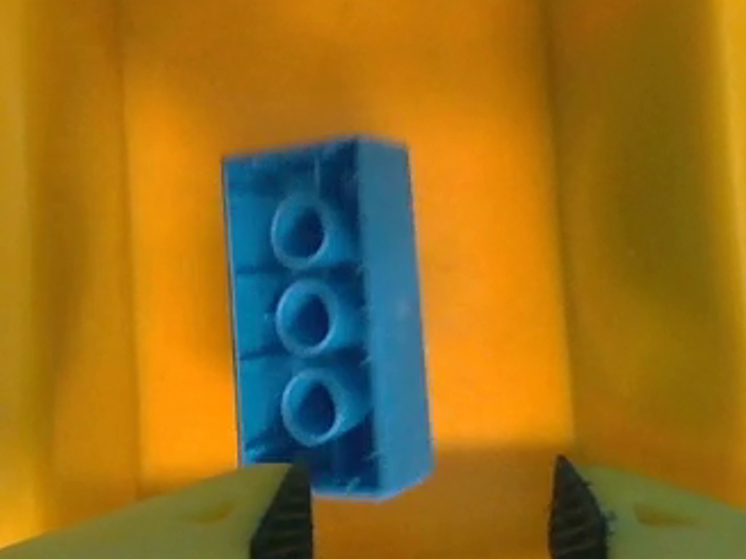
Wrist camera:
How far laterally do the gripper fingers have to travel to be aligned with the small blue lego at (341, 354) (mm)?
left: 15 mm
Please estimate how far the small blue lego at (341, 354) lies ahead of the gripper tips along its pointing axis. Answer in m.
0.047 m
